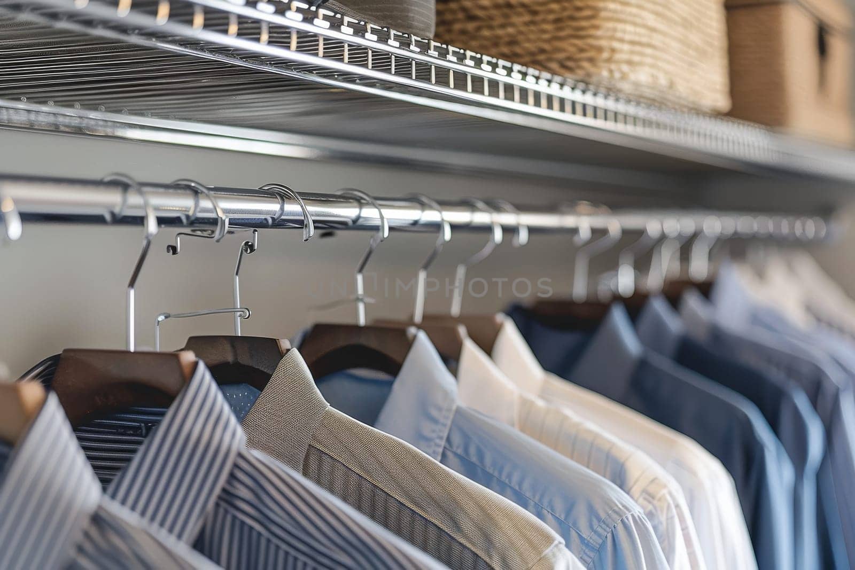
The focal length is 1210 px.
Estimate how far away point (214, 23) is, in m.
0.595
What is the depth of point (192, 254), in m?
0.850
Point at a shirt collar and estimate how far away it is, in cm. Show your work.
Position in the image: (184, 461)
Edge pixels: (153, 522), (218, 387)
Apparent span = sqrt((218 - 153)^2 + (522 - 387)^2) = 150 px
Physical span: about 7.5 cm
Distance = focal length * physical span / apparent span = 1210 * 7.5 / 150 = 60.5 cm
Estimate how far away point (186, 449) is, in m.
0.605
